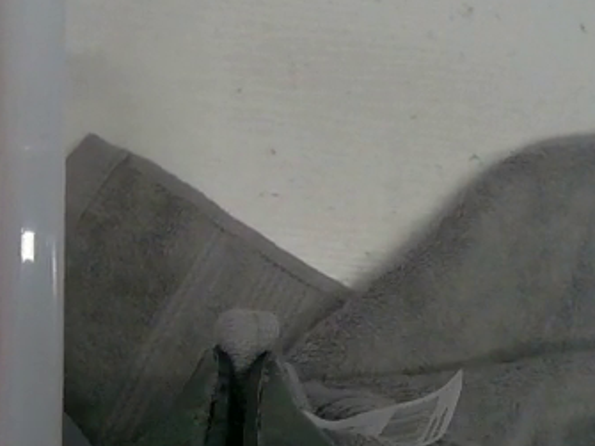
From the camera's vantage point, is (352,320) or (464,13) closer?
(352,320)

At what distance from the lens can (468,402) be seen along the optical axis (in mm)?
277

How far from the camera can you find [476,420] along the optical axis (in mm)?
278

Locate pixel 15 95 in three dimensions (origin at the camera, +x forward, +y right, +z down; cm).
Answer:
(16.1, -6.6, -3.0)

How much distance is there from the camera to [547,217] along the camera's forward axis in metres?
0.302

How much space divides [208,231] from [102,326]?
5.3cm

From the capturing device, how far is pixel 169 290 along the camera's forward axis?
259 mm

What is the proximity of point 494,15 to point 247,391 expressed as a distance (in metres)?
0.252

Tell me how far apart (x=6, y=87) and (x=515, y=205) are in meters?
0.212

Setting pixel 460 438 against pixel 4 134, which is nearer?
pixel 4 134

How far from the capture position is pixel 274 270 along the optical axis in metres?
0.271

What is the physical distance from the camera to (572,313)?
0.302m

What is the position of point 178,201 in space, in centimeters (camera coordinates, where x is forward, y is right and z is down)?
(26.6, -4.6, -0.8)

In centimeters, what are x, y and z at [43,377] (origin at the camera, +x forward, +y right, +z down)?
(15.1, -5.6, 3.4)

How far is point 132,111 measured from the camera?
0.267 m

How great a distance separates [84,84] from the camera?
0.264 m

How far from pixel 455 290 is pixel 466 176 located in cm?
5.1

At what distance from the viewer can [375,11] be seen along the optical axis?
0.301 meters

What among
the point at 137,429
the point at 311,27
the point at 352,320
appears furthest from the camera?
the point at 311,27

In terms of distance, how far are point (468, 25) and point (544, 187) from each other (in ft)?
0.260

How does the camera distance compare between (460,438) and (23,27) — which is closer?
(23,27)

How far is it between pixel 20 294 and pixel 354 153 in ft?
0.544

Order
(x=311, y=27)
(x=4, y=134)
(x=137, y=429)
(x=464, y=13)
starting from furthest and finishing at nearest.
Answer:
1. (x=464, y=13)
2. (x=311, y=27)
3. (x=137, y=429)
4. (x=4, y=134)
